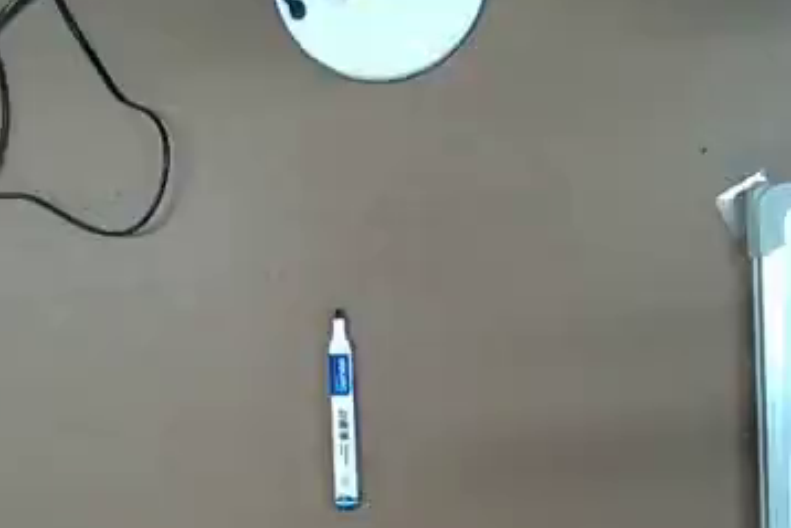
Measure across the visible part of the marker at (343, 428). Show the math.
True size ≈ 13.4 cm
Edges: (337, 312), (348, 509)
Size in the image = √((348 − 337)² + (509 − 312)²) = 197 px
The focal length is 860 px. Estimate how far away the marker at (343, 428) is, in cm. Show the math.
Distance = focal length × true size ÷ size in the image = 860 × 13.4 ÷ 197 = 58.5 cm
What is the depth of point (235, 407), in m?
0.594
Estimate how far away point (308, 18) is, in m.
0.556
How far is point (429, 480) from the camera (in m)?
0.592
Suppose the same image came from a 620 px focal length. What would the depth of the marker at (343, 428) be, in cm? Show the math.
Distance = focal length × true size ÷ size in the image = 620 × 13.4 ÷ 197 = 42.2 cm
